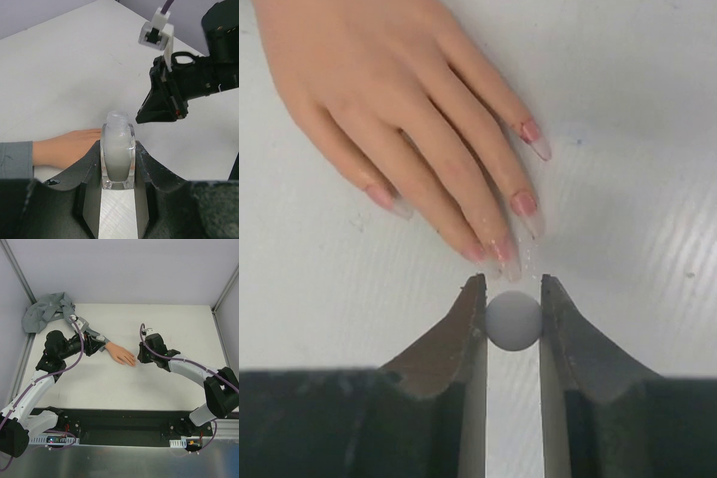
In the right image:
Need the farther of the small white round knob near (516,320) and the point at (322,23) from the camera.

point at (322,23)

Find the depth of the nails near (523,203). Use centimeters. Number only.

21.1

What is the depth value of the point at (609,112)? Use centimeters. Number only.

20.6

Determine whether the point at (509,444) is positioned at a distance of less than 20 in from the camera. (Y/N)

Y

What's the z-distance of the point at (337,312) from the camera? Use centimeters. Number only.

25.8

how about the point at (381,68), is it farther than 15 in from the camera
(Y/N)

N

